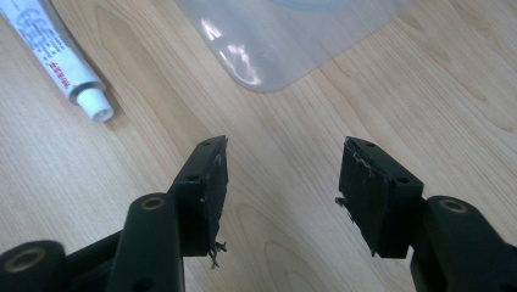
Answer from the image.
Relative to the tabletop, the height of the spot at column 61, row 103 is 0.000 m.
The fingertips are 0.068 m off the tabletop.
